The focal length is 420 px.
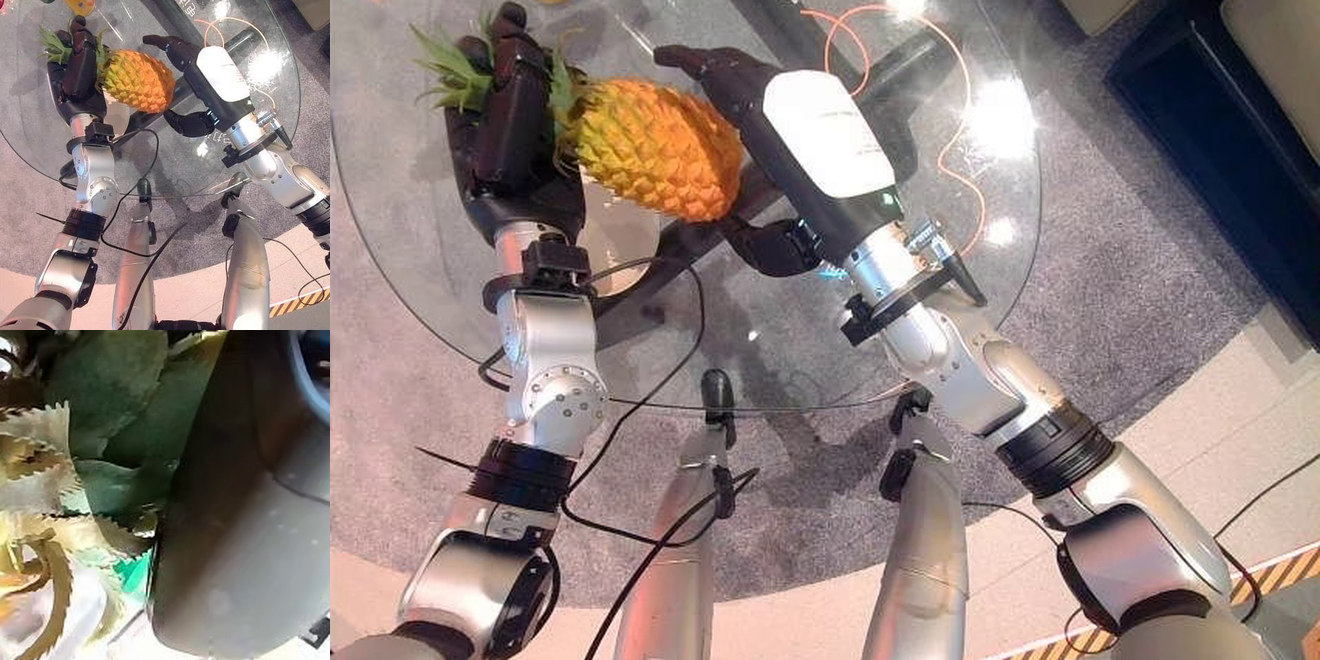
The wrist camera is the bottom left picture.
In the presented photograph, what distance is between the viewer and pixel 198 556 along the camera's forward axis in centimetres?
7.4

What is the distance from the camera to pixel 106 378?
0.254 feet

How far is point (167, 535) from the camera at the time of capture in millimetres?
81

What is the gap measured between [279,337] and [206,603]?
0.048 m

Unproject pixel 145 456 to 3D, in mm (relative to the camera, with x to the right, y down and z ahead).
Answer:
(-4, -8, 85)

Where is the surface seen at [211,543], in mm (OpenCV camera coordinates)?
(7, 8, 71)

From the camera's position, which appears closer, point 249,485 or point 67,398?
point 249,485

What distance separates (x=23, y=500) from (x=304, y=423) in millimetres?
54

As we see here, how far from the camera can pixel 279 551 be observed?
66 millimetres

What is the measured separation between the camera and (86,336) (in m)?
0.075

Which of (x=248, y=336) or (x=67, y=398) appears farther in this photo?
(x=67, y=398)

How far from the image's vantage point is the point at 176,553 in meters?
0.079

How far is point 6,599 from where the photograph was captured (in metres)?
0.105

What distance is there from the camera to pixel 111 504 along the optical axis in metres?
0.088

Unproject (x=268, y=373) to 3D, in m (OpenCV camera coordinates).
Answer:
(0.013, -0.015, 0.053)

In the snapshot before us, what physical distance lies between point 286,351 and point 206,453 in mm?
21

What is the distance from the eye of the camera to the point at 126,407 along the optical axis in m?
0.080

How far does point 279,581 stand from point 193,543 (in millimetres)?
15

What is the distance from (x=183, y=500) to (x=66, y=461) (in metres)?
0.024
